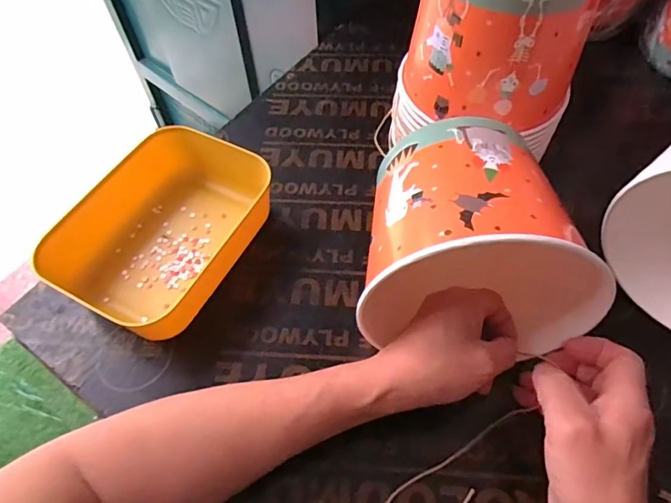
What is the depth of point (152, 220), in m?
0.395
